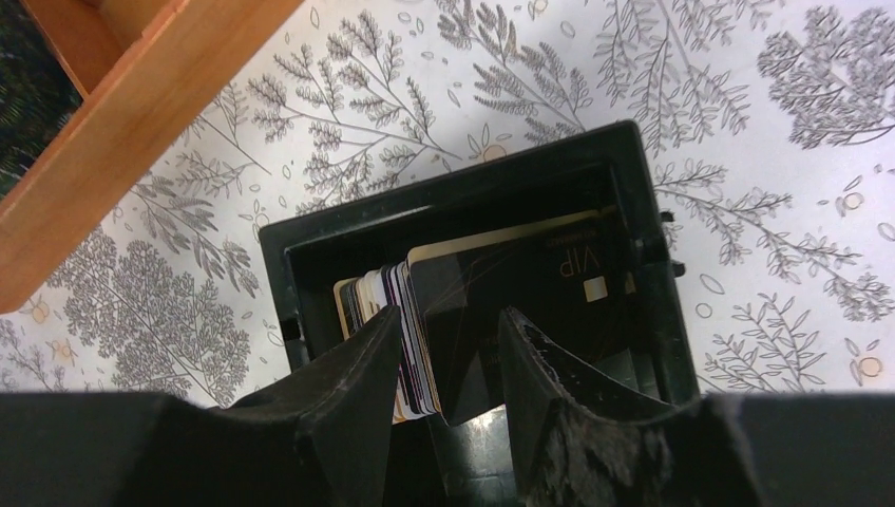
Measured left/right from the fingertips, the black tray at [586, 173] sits 0.04 meters to the right.
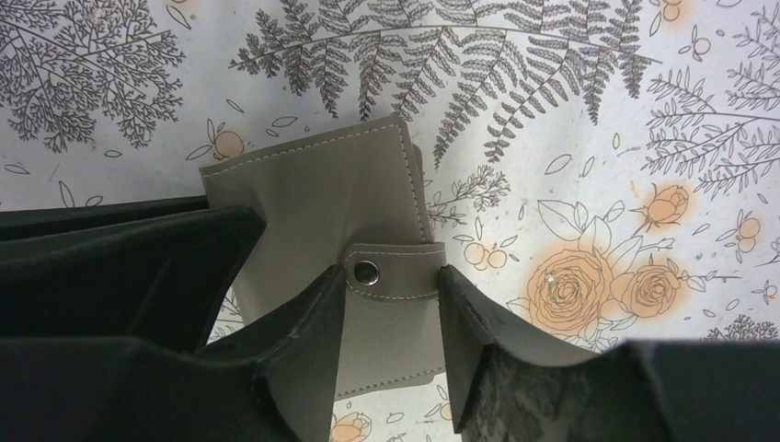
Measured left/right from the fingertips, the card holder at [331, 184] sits 0.02 meters to the left.
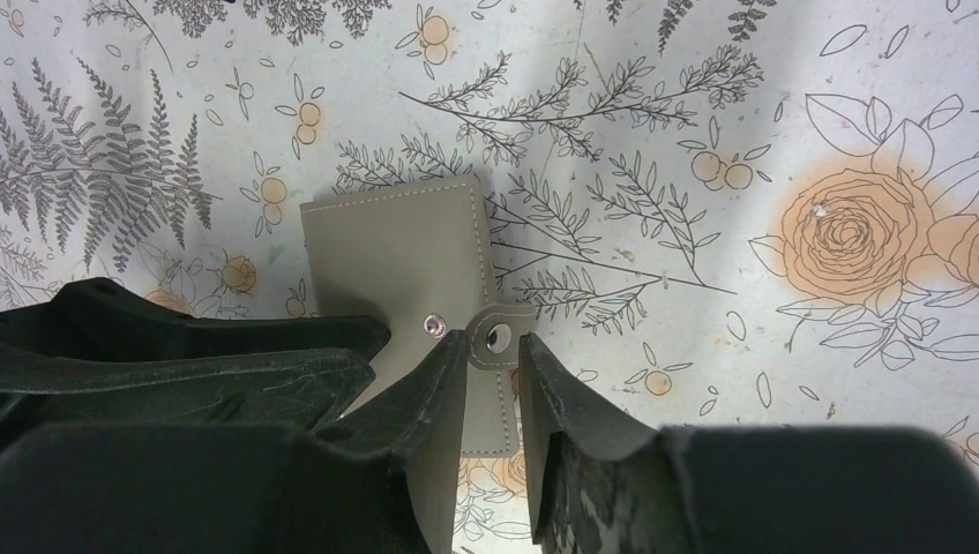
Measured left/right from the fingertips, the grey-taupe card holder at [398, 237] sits 0.03 meters to the left.
